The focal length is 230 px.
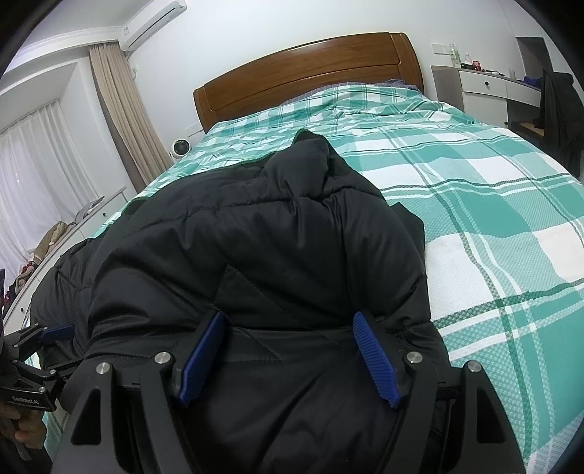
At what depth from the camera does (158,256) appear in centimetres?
10.9

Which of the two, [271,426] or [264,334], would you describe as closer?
[271,426]

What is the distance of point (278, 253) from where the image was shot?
10.7 cm

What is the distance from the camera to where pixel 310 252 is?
0.11 metres

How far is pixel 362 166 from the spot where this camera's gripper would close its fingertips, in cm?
25.5

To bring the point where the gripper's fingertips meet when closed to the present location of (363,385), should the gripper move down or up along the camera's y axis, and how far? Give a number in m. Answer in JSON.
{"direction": "down", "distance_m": 0.019}

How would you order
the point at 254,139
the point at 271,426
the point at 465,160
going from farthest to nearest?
1. the point at 254,139
2. the point at 465,160
3. the point at 271,426

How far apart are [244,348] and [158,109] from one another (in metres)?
2.44

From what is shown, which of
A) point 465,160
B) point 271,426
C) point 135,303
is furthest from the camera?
point 465,160

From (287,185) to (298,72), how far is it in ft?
5.21

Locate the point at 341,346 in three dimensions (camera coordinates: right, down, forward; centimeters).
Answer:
(2.8, 4.8, 10.5)

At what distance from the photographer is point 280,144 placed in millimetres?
663

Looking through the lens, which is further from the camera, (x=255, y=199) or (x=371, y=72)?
(x=371, y=72)

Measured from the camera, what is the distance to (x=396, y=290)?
10.1 centimetres

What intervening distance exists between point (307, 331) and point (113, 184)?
2.29m

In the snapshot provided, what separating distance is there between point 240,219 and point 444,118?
0.74 metres

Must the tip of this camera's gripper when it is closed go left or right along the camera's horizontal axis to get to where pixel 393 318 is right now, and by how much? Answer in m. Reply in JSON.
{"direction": "right", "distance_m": 0.052}

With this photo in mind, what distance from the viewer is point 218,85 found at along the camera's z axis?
4.383ft

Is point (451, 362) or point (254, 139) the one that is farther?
point (254, 139)

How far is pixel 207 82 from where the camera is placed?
52.89 inches

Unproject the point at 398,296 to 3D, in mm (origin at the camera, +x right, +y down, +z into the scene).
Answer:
(55, 22, 101)

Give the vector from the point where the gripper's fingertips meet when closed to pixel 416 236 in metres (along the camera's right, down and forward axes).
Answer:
(0.086, -0.047, 0.004)

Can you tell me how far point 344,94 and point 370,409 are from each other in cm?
131.6

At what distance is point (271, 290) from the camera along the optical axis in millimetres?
110

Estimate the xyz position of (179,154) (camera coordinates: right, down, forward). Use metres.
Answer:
(-0.983, -0.886, 1.725)

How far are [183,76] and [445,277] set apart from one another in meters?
2.24

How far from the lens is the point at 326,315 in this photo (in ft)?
0.37
